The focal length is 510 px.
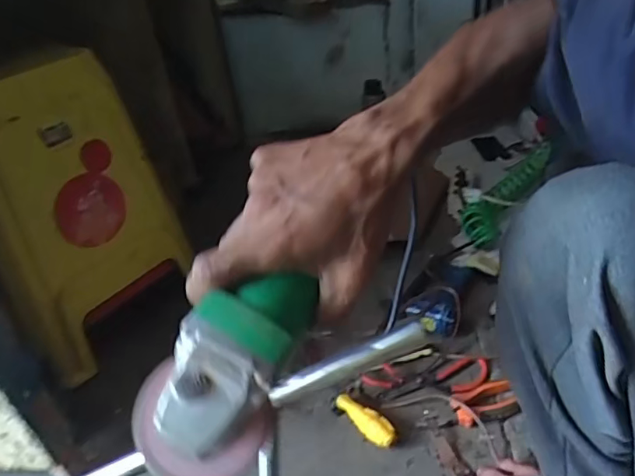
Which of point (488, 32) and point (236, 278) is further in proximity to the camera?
point (488, 32)

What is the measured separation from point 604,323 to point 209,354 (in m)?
0.23

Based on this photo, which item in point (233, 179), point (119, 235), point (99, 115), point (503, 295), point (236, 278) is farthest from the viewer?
point (233, 179)

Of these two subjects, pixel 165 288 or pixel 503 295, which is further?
pixel 165 288

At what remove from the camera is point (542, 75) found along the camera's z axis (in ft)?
1.23

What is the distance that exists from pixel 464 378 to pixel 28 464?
62.0 cm

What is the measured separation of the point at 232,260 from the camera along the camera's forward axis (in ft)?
0.99

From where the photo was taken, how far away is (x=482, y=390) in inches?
29.25

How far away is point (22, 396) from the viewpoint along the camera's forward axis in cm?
59.9

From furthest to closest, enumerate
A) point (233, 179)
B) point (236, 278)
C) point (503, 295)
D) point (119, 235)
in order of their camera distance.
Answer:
point (233, 179) > point (119, 235) > point (503, 295) > point (236, 278)

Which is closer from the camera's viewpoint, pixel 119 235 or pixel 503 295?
pixel 503 295

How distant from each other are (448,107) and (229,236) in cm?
16.7

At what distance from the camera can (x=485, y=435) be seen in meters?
0.70

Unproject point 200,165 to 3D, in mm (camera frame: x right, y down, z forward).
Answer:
(-307, -191, 1330)

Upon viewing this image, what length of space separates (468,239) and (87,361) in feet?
2.45

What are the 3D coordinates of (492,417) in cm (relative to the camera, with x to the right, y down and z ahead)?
(24.7, 25.3, 71.5)

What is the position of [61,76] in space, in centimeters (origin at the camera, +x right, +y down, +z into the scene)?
(-35.3, -22.3, 70.1)

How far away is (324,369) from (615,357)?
22.0 cm

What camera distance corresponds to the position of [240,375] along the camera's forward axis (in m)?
0.29

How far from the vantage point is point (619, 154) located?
1.051 feet

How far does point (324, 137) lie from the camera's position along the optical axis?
330 millimetres

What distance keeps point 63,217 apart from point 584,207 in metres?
0.73

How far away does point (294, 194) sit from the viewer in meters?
0.31
